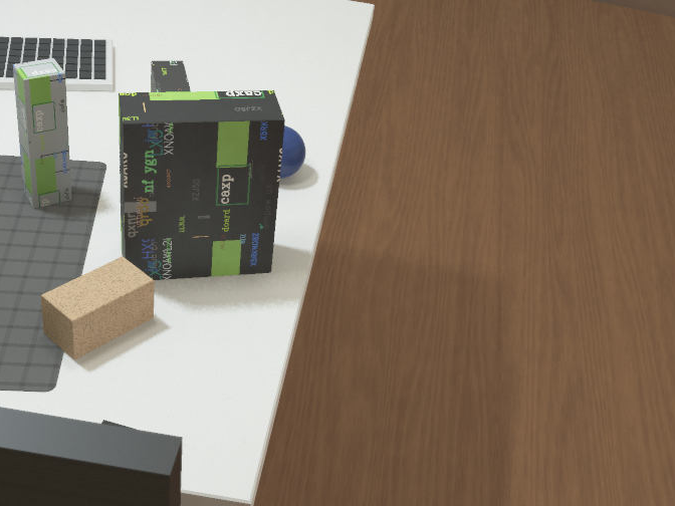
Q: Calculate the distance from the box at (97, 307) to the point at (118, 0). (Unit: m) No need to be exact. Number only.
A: 0.80
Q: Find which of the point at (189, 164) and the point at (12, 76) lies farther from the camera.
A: point at (12, 76)
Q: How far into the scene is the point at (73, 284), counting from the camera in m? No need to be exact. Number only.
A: 1.08
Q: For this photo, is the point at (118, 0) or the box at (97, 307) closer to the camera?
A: box at (97, 307)
